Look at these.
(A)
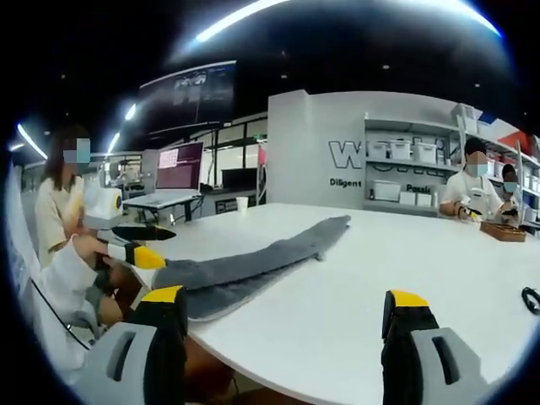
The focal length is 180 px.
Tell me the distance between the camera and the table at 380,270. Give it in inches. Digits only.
13.9
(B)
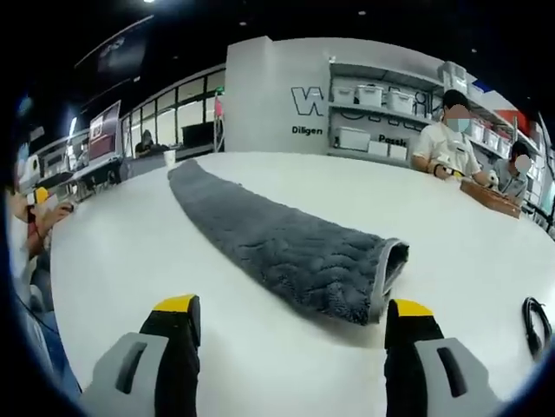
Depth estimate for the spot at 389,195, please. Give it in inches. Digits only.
16.4
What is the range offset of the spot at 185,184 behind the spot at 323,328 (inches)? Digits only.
11.8
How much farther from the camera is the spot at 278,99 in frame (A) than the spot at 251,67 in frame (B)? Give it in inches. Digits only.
28.5
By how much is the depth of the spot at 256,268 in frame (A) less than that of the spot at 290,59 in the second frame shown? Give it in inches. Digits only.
65.8
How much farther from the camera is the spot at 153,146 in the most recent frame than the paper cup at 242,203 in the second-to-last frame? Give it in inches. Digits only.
47.8
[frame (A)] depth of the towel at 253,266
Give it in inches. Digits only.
14.8
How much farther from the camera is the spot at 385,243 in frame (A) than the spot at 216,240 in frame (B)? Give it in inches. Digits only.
11.8
